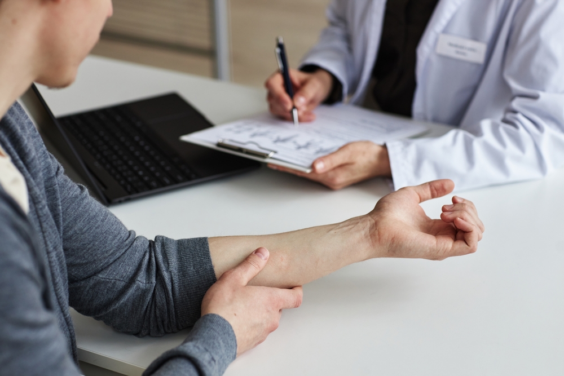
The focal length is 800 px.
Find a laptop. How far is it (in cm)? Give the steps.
Pixel: (135, 147)
Endpoints: (40, 130), (256, 167)
Apparent span = √((256 - 40)² + (167 - 130)²) = 219 px
Physical span ≈ 26.6 cm
Depth = focal length · physical span / apparent span = 800 · 26.6 / 219 = 97.2 cm
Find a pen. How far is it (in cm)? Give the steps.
Pixel: (285, 74)
Endpoints: (277, 38), (296, 125)
Apparent span = √((296 - 277)² + (125 - 38)²) = 89 px
Physical span ≈ 11.7 cm
Depth = focal length · physical span / apparent span = 800 · 11.7 / 89 = 105.2 cm
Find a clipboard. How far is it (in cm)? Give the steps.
Pixel: (305, 136)
Endpoints: (182, 140), (427, 124)
Apparent span = √((427 - 182)² + (140 - 124)²) = 246 px
Physical span ≈ 30.2 cm
Depth = focal length · physical span / apparent span = 800 · 30.2 / 246 = 98.2 cm
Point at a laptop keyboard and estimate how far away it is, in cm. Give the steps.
Pixel: (128, 150)
Endpoints: (67, 116), (185, 181)
Apparent span = √((185 - 67)² + (181 - 116)²) = 135 px
Physical span ≈ 16.5 cm
Depth = focal length · physical span / apparent span = 800 · 16.5 / 135 = 97.8 cm
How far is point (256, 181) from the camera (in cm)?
94.7
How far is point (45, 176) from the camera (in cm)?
72.0
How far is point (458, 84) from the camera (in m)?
1.089
